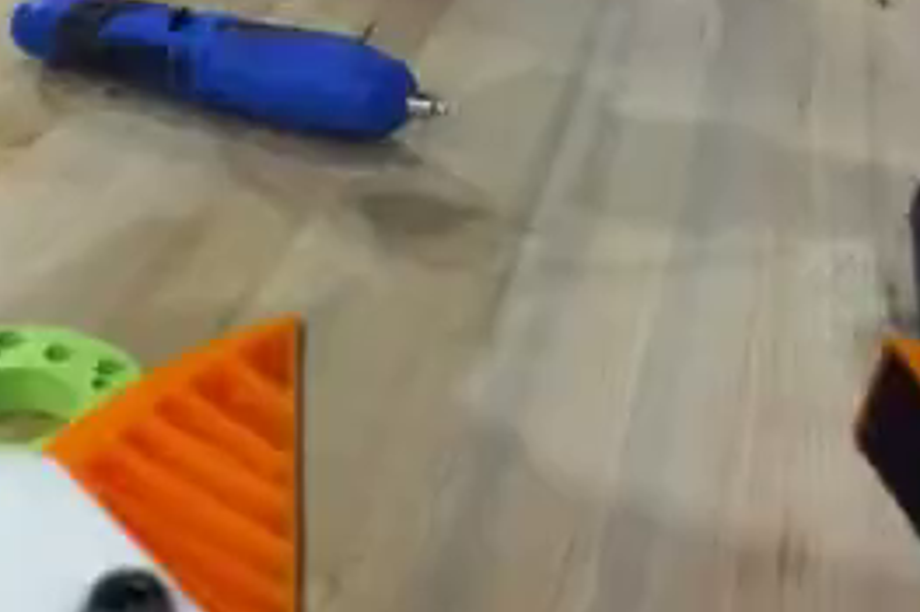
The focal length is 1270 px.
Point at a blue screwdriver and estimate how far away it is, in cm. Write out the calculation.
Location: (306, 82)
Endpoints: (10, 28), (441, 105)
Apparent span = √((441 − 10)² + (105 − 28)²) = 438 px
Actual span ≈ 21.5 cm
Distance from the camera = focal length × actual span ÷ apparent span = 1270 × 21.5 ÷ 438 = 62.3 cm
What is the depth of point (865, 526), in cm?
40.1
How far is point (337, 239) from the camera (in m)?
0.52
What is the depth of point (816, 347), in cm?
47.6
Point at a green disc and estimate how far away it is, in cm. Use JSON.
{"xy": [1, 382], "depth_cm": 41.5}
